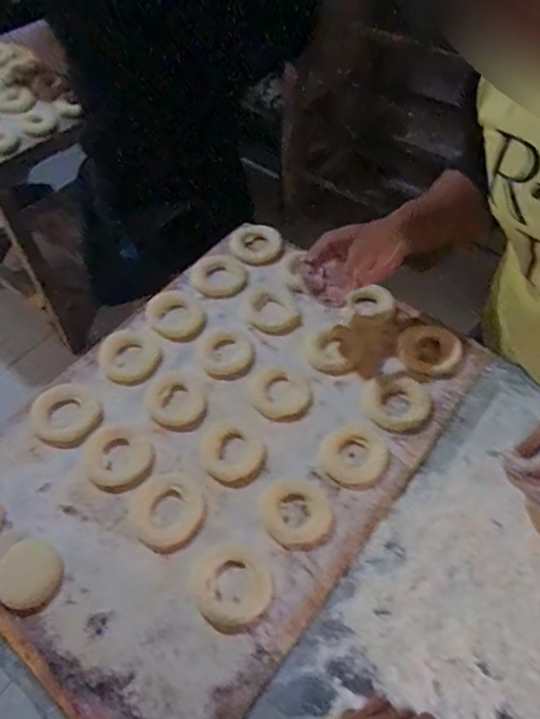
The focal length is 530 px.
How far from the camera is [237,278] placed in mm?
764

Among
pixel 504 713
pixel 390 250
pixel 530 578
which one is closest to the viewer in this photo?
pixel 504 713

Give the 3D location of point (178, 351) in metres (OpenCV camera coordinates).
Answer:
(-0.121, -0.011, 0.695)

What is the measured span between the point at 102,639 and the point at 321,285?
0.430 meters

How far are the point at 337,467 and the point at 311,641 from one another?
0.178 m

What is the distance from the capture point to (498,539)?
1.815ft

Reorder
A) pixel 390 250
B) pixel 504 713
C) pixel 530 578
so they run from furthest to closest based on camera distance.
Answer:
pixel 390 250, pixel 530 578, pixel 504 713

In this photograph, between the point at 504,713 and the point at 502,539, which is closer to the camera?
the point at 504,713

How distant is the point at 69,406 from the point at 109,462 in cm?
9.7

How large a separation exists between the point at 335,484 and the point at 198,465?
156mm

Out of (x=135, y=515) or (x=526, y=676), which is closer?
(x=526, y=676)

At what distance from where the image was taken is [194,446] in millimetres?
613

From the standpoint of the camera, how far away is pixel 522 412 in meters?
0.645

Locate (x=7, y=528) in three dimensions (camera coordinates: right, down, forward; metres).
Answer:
(-0.284, 0.183, 0.571)

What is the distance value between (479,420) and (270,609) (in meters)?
0.326

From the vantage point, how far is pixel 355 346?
0.693m

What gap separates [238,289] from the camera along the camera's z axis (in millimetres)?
749

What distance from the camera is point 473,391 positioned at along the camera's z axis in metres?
0.660

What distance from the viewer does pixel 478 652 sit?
1.622 ft

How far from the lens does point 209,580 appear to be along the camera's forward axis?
0.532 metres

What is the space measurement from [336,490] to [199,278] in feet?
1.168

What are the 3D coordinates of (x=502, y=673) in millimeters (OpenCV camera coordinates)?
(213, 288, 482)

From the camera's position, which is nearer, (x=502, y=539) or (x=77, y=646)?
(x=77, y=646)
